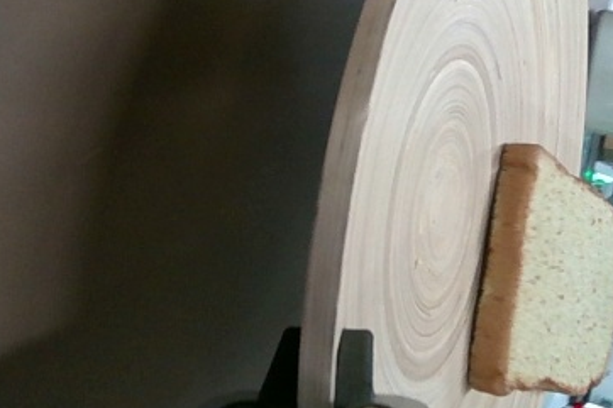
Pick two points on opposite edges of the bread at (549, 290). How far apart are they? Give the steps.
True span ~ 10.0 cm
Opposite edges: (534, 389), (568, 172)
Apparent span = sqrt((568 - 534)**2 + (389 - 172)**2) = 220 px
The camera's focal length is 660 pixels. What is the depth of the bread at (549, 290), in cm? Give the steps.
Depth = focal length * true span / apparent span = 660 * 10.0 / 220 = 30.0 cm
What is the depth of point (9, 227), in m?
0.132
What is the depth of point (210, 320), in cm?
21.1
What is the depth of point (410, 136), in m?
0.207
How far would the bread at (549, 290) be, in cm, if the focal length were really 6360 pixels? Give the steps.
Depth = focal length * true span / apparent span = 6360 * 10.0 / 220 = 289.1 cm
